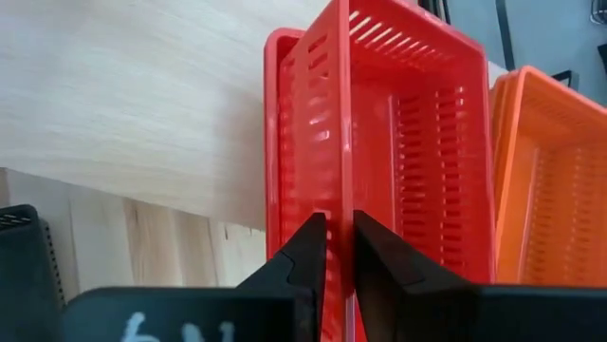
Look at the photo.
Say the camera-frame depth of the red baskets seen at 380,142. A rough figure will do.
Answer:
20 cm, roughly.
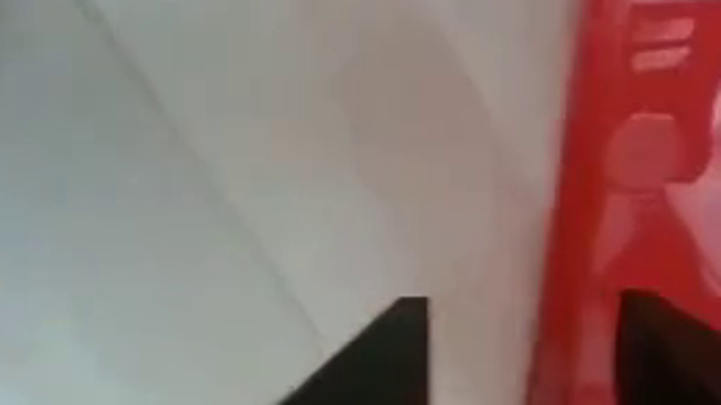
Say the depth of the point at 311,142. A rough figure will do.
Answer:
15 cm, roughly.
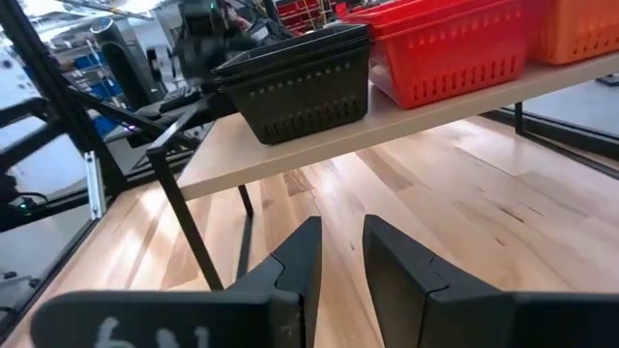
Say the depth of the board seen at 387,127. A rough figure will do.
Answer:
23 cm, roughly.
